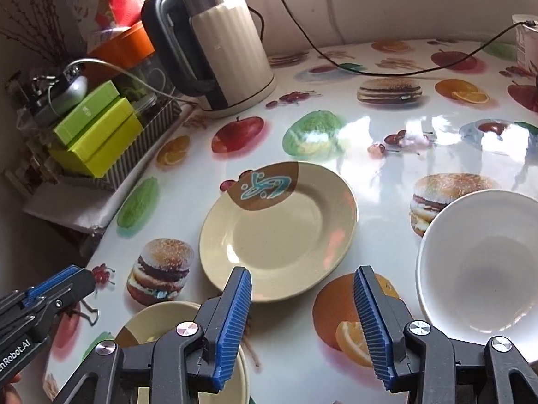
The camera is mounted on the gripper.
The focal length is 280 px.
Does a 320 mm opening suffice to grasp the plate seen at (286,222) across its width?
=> yes
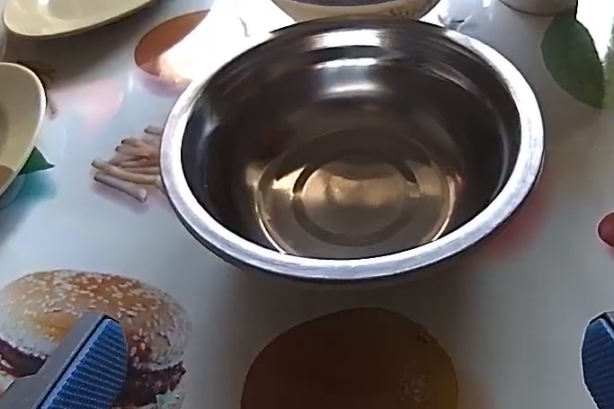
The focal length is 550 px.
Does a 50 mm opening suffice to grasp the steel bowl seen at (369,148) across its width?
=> no
